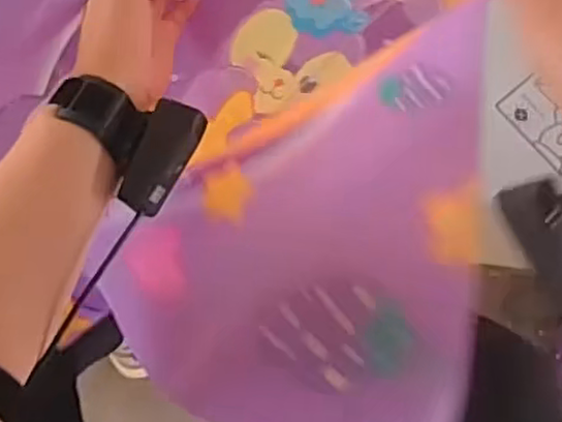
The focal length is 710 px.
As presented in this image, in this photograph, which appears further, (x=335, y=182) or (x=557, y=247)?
(x=335, y=182)

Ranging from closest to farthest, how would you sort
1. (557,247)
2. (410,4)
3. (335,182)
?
(557,247)
(335,182)
(410,4)

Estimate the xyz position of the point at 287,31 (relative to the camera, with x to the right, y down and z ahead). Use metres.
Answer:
(0.005, -0.138, 0.532)

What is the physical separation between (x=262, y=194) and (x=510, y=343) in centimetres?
27.3

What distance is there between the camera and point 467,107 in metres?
0.42

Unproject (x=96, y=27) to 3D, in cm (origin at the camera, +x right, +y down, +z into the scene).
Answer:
(-11.8, -11.7, 43.4)

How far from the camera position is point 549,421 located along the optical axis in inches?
23.21

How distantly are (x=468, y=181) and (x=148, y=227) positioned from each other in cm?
20.2

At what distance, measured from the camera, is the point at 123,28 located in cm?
44.0

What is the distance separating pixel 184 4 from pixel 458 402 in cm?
33.3

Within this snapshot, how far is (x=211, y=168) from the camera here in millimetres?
478

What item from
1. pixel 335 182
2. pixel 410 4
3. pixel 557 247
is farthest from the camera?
pixel 410 4

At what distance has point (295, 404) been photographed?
451 millimetres

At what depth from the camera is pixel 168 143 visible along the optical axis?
435 millimetres

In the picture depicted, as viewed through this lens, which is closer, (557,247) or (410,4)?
(557,247)

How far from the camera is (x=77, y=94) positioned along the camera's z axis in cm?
41.8

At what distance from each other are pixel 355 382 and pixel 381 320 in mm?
42

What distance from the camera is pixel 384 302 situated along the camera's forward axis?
0.44 metres

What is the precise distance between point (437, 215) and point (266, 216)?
0.10 metres

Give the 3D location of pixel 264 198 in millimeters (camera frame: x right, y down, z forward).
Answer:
(-11, -9, 455)

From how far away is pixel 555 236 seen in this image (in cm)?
37.5

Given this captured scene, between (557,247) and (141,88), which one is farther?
(141,88)

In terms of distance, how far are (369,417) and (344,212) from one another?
129mm
